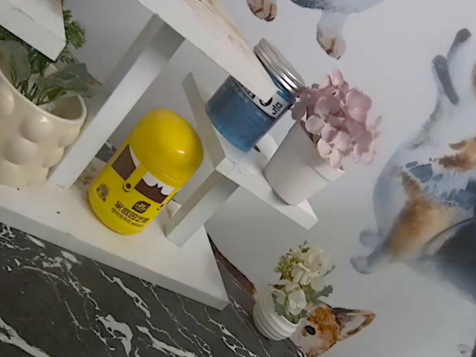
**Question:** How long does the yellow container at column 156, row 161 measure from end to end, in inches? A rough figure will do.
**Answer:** 5 in

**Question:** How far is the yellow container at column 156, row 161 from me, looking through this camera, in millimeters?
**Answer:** 483 mm

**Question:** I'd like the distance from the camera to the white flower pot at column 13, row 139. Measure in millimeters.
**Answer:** 415 mm

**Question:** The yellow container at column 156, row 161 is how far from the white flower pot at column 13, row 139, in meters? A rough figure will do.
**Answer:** 0.13 m

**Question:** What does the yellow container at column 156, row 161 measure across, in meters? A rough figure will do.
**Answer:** 0.07 m

